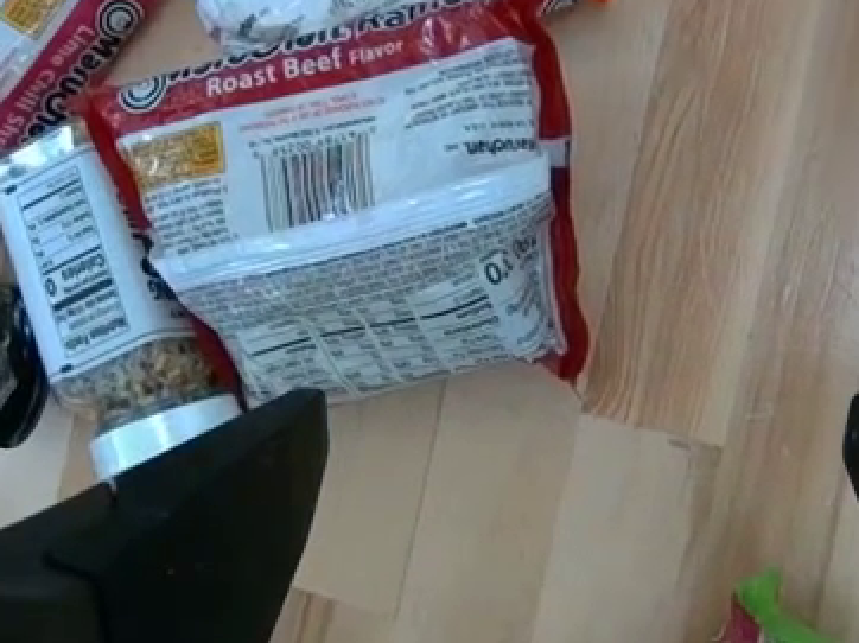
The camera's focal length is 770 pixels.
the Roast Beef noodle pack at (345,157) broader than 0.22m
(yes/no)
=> no
